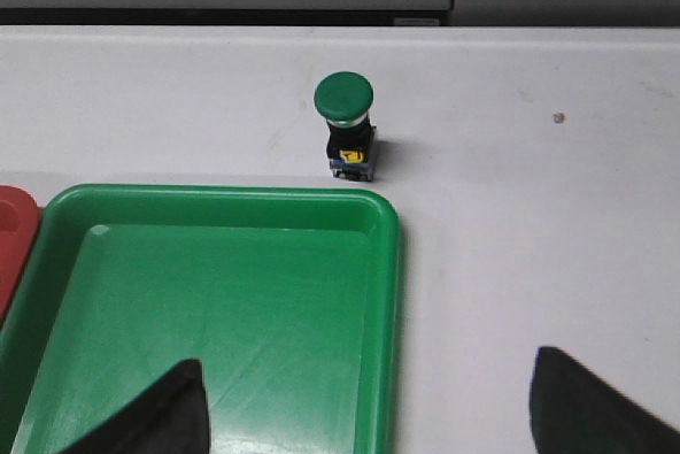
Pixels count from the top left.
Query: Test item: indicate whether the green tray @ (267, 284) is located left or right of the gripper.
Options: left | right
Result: left
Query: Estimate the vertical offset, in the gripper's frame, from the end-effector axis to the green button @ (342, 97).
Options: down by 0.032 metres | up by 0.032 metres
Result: up by 0.032 metres
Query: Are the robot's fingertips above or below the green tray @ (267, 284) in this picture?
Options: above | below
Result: below
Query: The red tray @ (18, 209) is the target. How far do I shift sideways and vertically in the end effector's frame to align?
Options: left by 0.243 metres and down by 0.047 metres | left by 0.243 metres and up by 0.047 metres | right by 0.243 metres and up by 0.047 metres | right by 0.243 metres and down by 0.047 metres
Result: left by 0.243 metres and down by 0.047 metres
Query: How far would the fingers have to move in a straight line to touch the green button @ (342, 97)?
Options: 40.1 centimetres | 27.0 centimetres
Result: 27.0 centimetres
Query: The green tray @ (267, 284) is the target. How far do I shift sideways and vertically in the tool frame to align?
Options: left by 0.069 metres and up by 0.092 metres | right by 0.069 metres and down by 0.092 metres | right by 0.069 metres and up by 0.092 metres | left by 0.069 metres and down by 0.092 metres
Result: left by 0.069 metres and down by 0.092 metres
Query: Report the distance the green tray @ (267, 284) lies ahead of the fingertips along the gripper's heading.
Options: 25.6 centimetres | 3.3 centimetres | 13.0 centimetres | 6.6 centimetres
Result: 25.6 centimetres
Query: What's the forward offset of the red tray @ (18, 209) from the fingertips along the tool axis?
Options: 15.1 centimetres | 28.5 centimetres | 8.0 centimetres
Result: 28.5 centimetres
